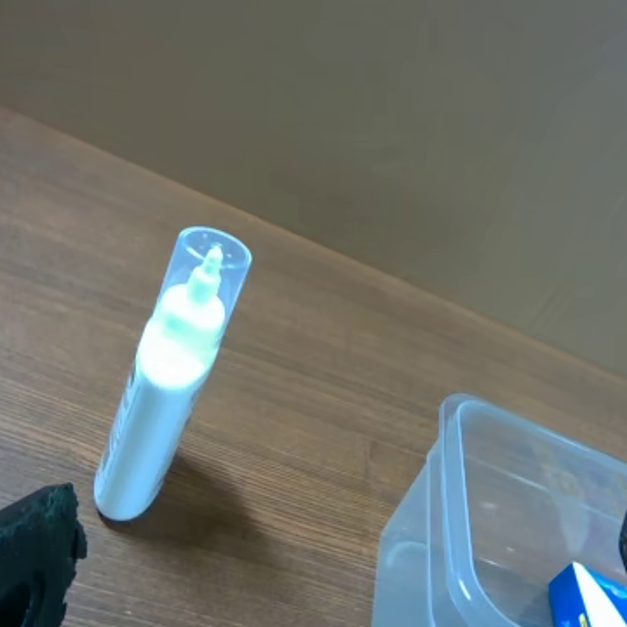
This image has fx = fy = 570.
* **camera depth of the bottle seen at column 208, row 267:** 0.221 m.
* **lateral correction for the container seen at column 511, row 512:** Right.
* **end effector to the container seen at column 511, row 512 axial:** 0.162 m.
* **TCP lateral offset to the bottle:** Left 0.057 m.
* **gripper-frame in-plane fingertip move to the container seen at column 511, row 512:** Right 0.087 m, then down 0.164 m.
